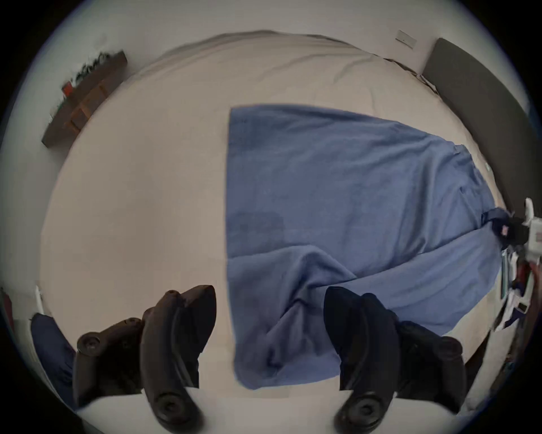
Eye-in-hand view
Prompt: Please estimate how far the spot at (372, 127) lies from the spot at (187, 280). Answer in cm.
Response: 32.8

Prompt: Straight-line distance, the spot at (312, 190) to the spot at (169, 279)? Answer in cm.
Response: 17.3

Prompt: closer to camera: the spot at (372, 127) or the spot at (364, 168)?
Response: spot at (364, 168)

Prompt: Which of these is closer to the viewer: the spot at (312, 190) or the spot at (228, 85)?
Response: spot at (312, 190)

